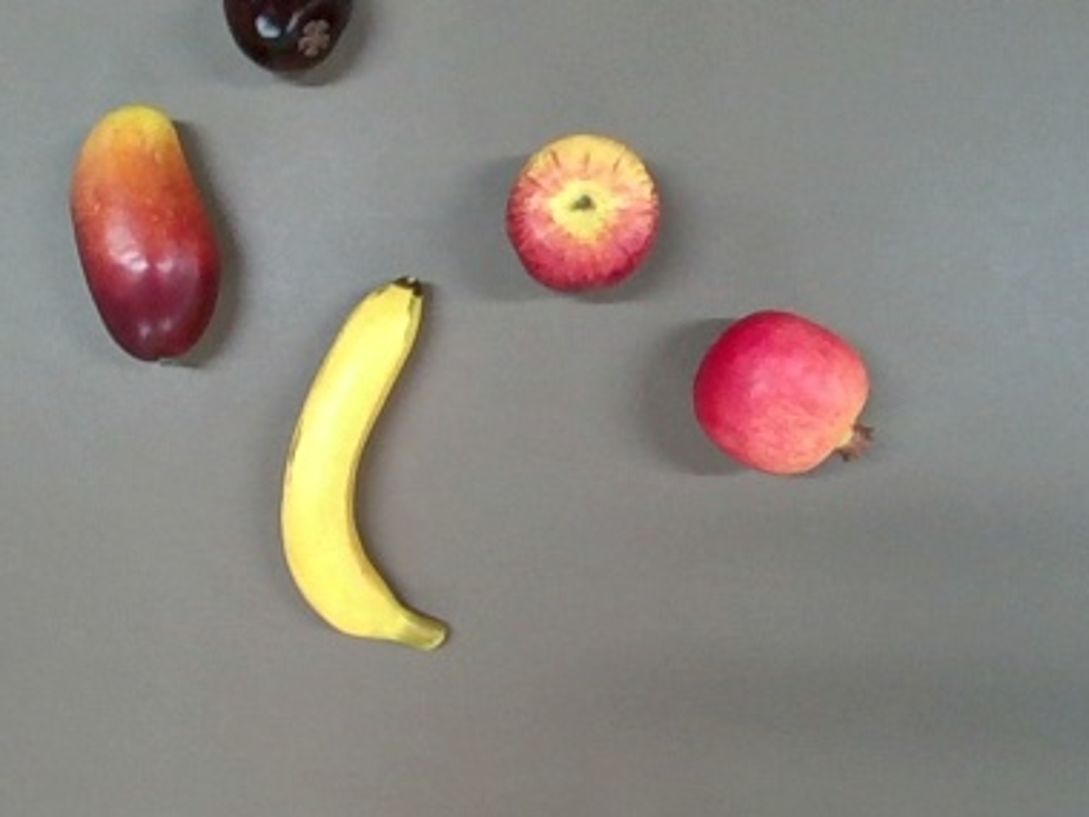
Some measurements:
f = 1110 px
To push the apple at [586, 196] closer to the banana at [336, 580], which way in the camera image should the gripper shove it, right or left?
left

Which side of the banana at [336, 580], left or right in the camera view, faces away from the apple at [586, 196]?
left

